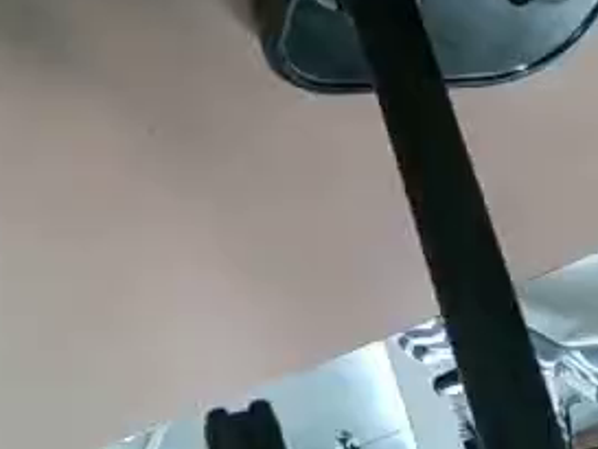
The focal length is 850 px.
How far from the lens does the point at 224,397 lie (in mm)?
687

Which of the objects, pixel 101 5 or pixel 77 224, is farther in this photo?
pixel 77 224

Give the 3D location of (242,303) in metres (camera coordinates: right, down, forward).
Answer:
(-0.033, 0.047, 0.504)

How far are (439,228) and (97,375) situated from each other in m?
0.396

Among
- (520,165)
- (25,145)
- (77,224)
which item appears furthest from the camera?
(520,165)

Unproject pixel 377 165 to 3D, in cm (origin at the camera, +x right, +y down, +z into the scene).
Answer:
(3.6, -2.7, 38.9)

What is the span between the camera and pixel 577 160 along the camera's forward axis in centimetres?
44.7

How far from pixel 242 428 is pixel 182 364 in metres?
0.435

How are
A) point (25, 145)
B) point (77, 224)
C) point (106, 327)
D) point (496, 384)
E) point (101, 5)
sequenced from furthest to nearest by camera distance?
point (106, 327) → point (77, 224) → point (25, 145) → point (101, 5) → point (496, 384)

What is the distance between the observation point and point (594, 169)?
0.463 metres

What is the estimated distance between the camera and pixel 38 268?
0.395 m

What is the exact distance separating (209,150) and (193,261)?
0.107 meters

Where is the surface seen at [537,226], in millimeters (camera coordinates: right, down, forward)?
(148, 1, 519)

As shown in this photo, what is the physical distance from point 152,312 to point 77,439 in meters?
0.255

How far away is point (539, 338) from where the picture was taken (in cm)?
77.9

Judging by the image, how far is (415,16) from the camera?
0.234 m

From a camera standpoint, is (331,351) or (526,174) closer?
(526,174)

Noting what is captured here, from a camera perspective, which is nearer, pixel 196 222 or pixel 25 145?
pixel 25 145

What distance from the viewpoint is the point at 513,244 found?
53.9 cm

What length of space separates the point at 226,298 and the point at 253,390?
223mm

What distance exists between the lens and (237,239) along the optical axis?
1.393 feet

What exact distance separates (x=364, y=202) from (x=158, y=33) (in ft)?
0.587

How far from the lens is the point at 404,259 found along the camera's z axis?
20.13 inches
